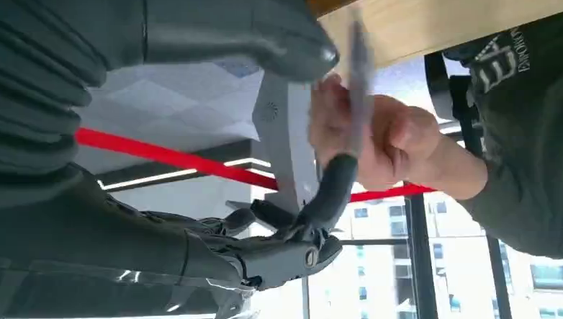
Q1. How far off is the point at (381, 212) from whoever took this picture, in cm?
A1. 359.6 cm

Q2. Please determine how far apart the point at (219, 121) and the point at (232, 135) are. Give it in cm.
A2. 40.6 cm

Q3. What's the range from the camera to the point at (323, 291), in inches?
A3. 147.9 in

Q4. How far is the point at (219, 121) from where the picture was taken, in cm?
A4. 289.5 cm

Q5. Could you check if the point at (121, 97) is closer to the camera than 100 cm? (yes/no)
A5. No

